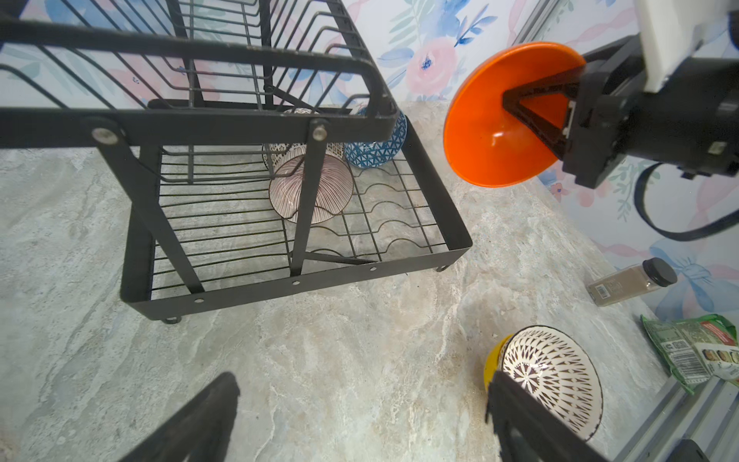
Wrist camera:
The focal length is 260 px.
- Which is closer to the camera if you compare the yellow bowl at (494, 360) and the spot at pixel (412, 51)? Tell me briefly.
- The yellow bowl at (494, 360), it seems.
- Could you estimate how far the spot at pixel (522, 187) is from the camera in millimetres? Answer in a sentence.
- The camera is 600 mm from the spot at pixel (522, 187).
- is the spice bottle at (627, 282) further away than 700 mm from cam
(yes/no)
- no
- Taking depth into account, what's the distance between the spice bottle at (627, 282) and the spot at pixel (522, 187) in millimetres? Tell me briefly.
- About 255 mm apart.
